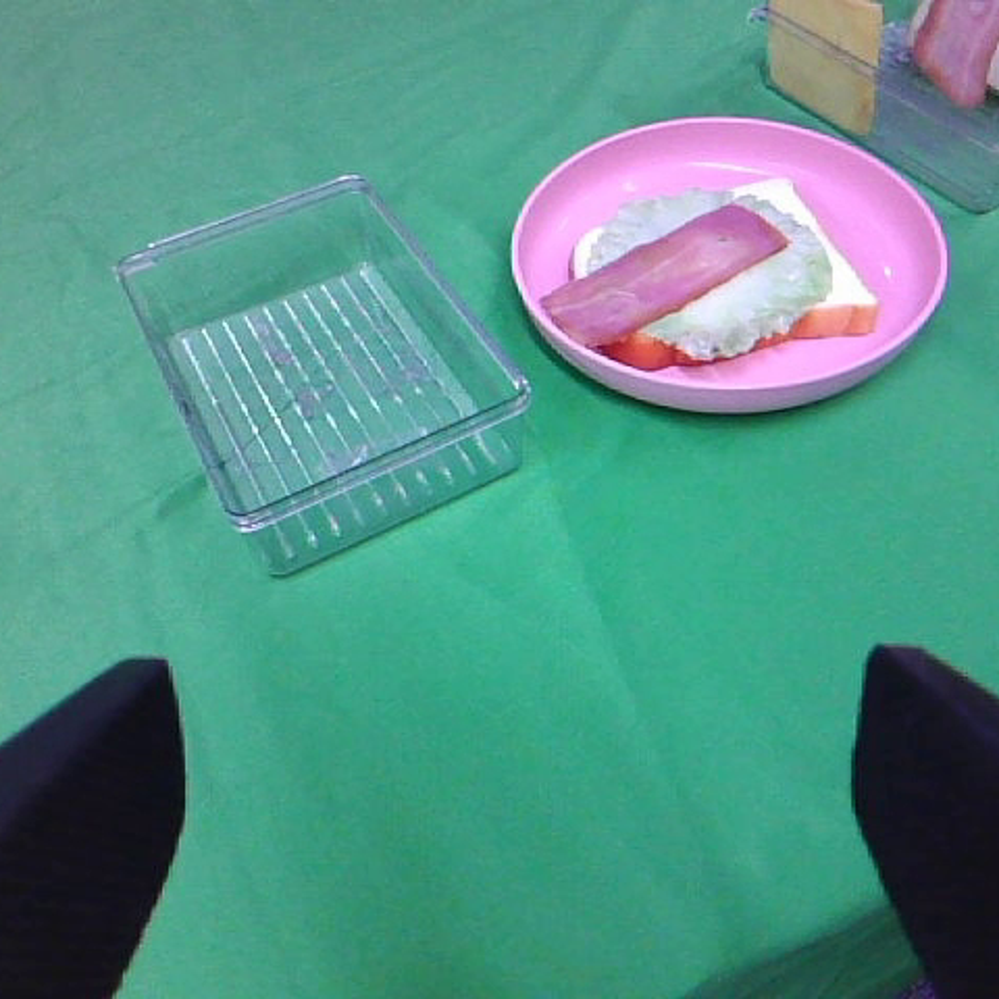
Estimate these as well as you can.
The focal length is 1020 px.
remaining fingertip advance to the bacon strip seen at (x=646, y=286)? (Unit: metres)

Approx. 0.387 metres.

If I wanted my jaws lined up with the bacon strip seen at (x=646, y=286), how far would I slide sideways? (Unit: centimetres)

It comes to 6.9 centimetres to the right.

